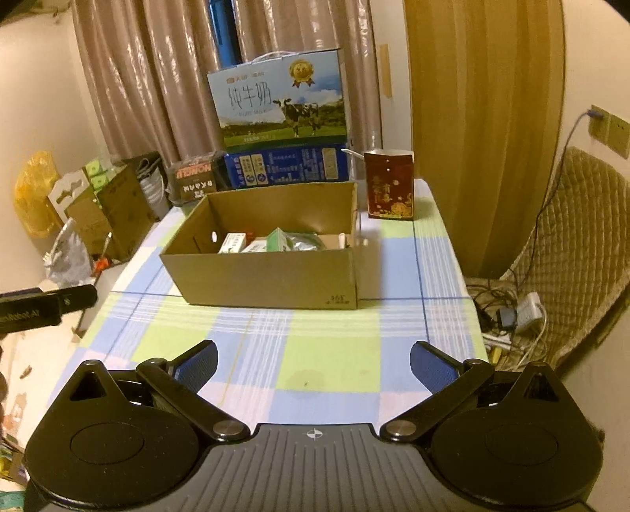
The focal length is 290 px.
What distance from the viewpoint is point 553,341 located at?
62.7cm

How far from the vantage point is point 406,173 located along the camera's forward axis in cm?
56.4

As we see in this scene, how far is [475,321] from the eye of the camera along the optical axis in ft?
1.42

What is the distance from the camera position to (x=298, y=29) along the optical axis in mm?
1162

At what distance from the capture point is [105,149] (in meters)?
1.59

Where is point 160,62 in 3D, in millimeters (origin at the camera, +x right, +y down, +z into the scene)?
(-866, -1182, 1200)

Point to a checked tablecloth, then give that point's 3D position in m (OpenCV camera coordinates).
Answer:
(315, 355), at (0.004, 0.129, 0.440)

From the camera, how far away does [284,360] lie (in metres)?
0.44

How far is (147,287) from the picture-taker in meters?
0.61

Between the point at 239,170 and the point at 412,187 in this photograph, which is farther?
the point at 239,170

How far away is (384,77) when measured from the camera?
3.110 feet

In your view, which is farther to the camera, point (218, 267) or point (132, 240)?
point (132, 240)

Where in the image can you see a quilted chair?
[571, 236]

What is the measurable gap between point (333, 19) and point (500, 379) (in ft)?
5.47

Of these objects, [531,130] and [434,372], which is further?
[531,130]

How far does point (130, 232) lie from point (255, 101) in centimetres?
113.8

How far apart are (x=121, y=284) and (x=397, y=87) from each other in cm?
100.2

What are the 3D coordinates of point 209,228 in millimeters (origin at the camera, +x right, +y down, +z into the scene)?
(-233, -95, 632)

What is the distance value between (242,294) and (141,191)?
1.32m
